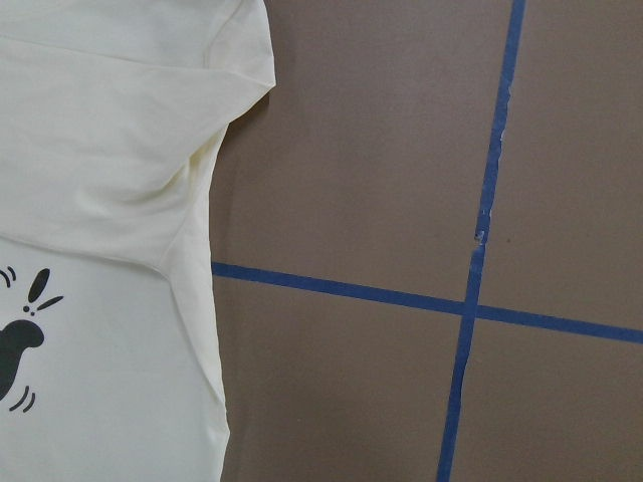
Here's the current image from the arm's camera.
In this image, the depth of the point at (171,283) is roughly 35 centimetres.
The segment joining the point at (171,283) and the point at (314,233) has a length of 11 centimetres.
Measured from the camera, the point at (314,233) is 35 centimetres away.
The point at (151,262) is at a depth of 34 centimetres.
